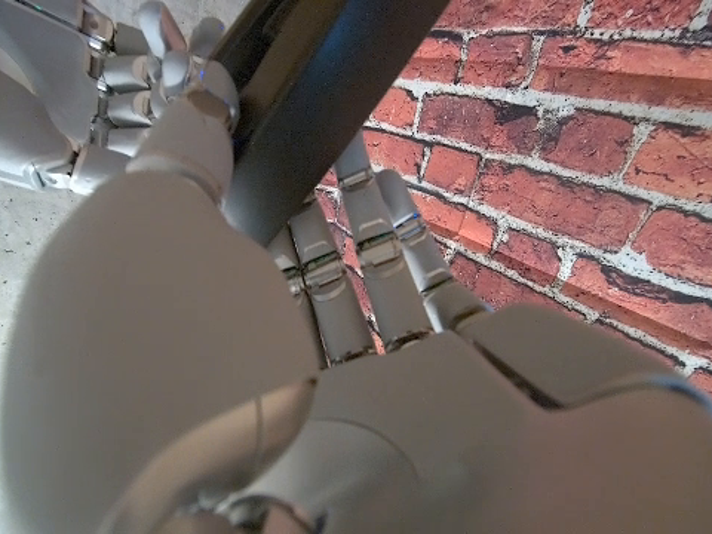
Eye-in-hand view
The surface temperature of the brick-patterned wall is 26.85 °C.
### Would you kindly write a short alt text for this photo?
Pale robotic hands near a long dark object, with a red brick-patterned surface beside them.

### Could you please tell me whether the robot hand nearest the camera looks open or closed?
The nearest hand looks open, with its fingers extended rather than curled into a fist.

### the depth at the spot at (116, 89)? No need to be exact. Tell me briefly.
Roughly 0.19 m from the viewpoint.

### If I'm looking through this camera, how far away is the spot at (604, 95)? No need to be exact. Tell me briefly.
Somewhere near 0.42 m.

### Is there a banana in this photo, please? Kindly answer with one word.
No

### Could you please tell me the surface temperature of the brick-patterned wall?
The surface temperature of the brick-patterned wall is 26.85 °C.

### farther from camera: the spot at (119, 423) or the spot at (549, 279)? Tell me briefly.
I'd go with the spot at (549, 279).

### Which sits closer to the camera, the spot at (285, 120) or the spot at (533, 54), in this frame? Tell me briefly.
The spot at (285, 120) is the nearer one.

